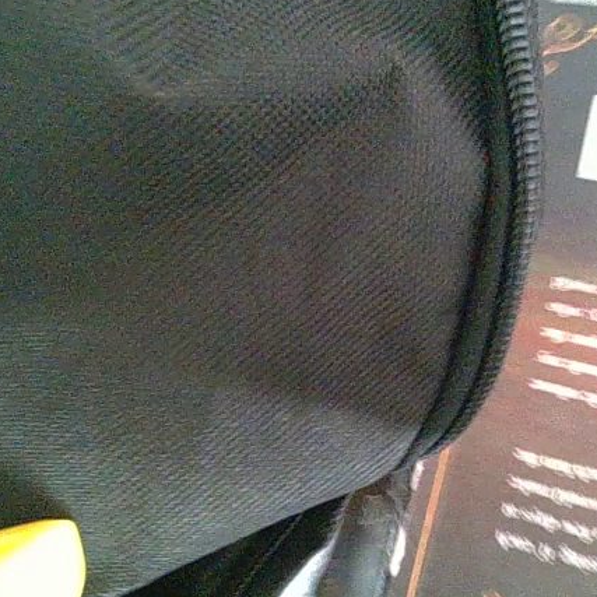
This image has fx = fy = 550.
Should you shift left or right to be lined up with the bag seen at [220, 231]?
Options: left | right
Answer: left
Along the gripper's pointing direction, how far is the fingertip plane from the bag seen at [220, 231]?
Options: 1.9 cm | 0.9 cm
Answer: 1.9 cm
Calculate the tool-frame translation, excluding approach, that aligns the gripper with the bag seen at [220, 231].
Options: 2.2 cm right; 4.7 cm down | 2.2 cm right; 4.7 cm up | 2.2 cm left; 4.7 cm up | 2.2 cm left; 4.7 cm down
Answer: 2.2 cm left; 4.7 cm up
